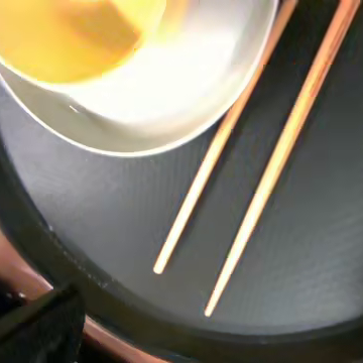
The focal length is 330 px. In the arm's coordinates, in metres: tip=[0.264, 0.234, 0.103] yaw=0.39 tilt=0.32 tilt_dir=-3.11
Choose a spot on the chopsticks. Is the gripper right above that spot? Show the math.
Chopsticks: at (276, 165)
Where the gripper would land: (284, 184)
Offset right in the picture ≈ -0.004 m
Offset up in the picture ≈ 0.011 m
Picture right, in the arm's axes = (cos(yaw), sin(yaw)) = (cos(0.39), sin(0.39)) = (0.925, 0.380)
Picture up, in the arm's axes = (-sin(yaw), cos(yaw)) = (-0.380, 0.925)
Move = offset right * picture right + offset up * picture up = -0.004 * (0.925, 0.380) + 0.011 * (-0.380, 0.925) = (-0.008, 0.009) m
New position = tip + move = (0.264, 0.234) + (-0.008, 0.009) = (0.256, 0.243) m
Length of the move = sqrt((-0.008)^2 + 0.009^2) = 0.012 m
Lined up (within 0.02 m)? 0.012 < 0.02, so yes
